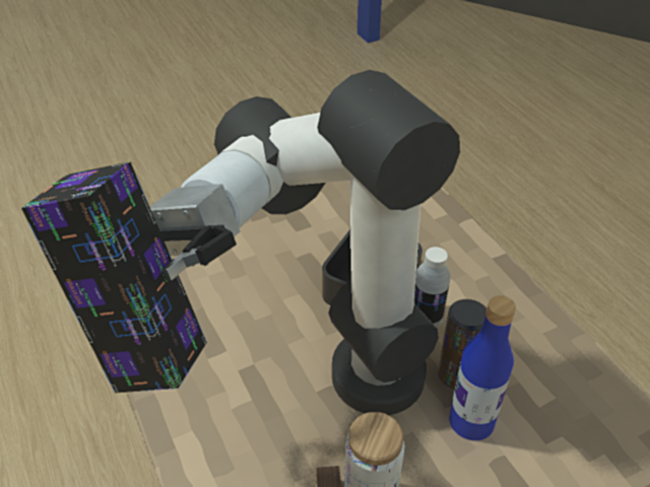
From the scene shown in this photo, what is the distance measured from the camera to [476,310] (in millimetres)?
910

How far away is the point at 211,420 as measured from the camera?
94.7 cm

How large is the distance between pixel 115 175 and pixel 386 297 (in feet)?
1.183

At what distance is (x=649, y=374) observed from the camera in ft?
6.046

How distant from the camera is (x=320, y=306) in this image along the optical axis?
3.582 ft

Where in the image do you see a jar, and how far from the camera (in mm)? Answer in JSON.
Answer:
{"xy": [374, 451], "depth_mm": 749}

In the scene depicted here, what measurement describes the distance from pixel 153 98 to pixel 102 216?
7.672ft

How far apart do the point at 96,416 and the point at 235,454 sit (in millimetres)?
960

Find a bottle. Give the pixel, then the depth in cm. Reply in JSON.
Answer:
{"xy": [483, 373], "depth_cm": 83.1}

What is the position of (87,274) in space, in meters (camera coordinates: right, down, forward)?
(-0.197, 0.026, 0.591)

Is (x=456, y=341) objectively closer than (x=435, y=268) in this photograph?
Yes

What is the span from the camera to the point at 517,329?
106.1 cm

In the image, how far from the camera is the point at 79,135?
2604 millimetres

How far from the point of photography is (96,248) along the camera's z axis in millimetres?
575

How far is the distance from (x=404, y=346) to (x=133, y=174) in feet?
1.357

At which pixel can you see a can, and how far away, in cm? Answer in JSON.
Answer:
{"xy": [458, 336], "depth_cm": 90.7}

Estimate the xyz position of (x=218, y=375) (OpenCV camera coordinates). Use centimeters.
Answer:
(-14.9, 18.6, 99.9)

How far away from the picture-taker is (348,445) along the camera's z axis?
773 mm

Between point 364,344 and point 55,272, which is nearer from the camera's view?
point 55,272

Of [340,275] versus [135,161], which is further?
[135,161]
